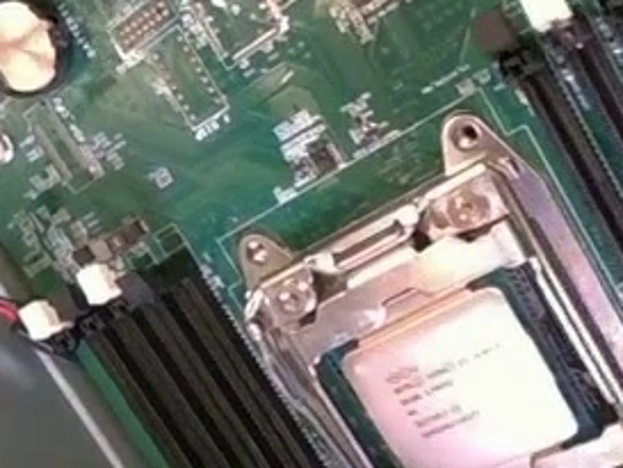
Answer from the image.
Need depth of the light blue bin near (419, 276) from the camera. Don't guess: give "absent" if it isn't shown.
absent
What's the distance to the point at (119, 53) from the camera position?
0.209 metres
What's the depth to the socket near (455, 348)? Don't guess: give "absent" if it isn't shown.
0.190 metres
